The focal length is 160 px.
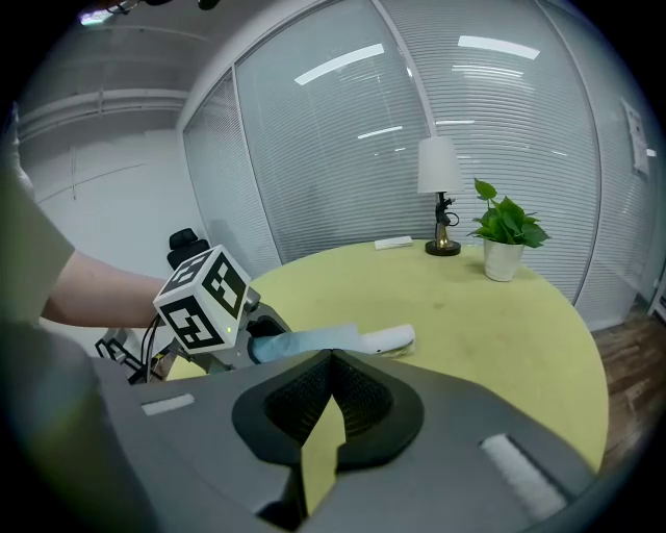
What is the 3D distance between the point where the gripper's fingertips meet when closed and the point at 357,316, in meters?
0.209

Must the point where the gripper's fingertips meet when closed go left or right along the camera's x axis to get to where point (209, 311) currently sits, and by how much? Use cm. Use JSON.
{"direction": "left", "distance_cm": 8.7}

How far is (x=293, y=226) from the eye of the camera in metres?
1.018

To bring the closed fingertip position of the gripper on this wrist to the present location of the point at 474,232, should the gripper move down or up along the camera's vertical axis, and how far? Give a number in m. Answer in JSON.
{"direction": "up", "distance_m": 0.140}

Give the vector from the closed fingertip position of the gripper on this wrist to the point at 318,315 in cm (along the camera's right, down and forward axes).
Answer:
(-2.4, 5.0, 22.5)

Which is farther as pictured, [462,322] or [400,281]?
[400,281]

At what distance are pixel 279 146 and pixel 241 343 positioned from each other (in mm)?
1074

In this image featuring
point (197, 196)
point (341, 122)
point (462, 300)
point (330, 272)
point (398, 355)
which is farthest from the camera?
point (197, 196)

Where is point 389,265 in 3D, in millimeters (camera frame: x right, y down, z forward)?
(182, -7, 489)

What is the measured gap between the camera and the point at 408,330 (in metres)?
0.203

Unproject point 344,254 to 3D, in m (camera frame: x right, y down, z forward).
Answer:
(0.052, -0.061, 0.694)

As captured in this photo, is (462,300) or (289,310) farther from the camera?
(289,310)

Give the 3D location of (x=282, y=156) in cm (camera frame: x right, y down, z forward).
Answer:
(-31.1, -68.4, 82.2)

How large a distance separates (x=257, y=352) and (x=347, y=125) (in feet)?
3.098

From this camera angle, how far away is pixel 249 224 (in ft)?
3.900

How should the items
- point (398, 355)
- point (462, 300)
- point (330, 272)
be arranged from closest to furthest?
1. point (398, 355)
2. point (462, 300)
3. point (330, 272)

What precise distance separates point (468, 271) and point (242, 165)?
1.435 meters

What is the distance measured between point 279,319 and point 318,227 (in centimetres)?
78.2

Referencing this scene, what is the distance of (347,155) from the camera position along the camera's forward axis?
2.279ft

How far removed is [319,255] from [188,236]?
5.570ft

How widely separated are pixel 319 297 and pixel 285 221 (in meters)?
0.793

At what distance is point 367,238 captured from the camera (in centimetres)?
85.4

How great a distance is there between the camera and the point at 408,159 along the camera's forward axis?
597 millimetres

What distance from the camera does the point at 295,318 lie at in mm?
341

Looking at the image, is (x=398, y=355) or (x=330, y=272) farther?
(x=330, y=272)

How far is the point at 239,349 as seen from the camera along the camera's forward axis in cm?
15.6

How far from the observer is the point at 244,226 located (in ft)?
4.019
